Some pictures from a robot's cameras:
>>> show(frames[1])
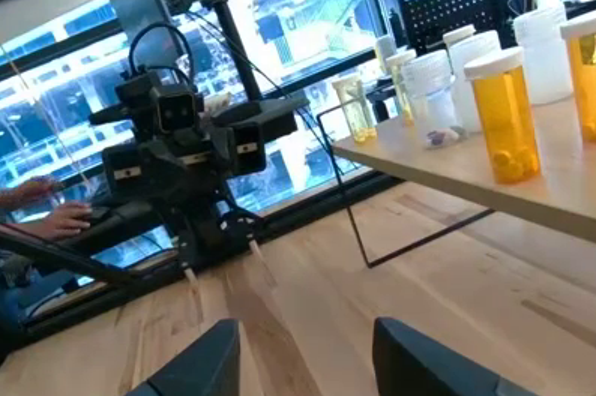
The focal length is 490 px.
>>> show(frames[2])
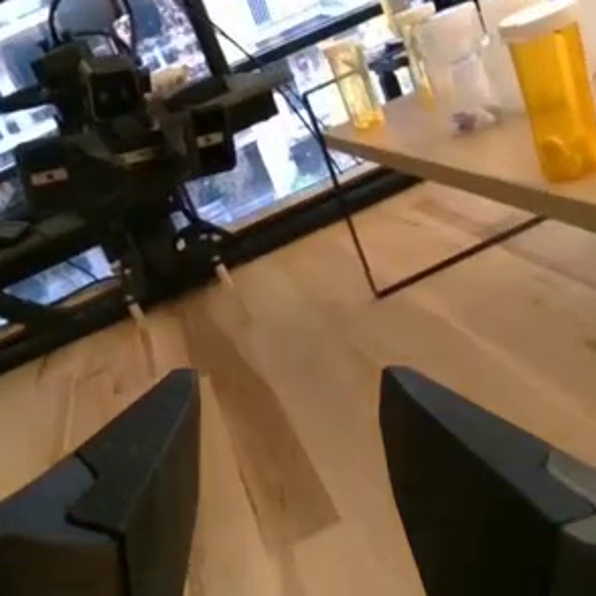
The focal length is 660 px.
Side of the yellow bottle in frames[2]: right.
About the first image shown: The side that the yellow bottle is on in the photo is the right.
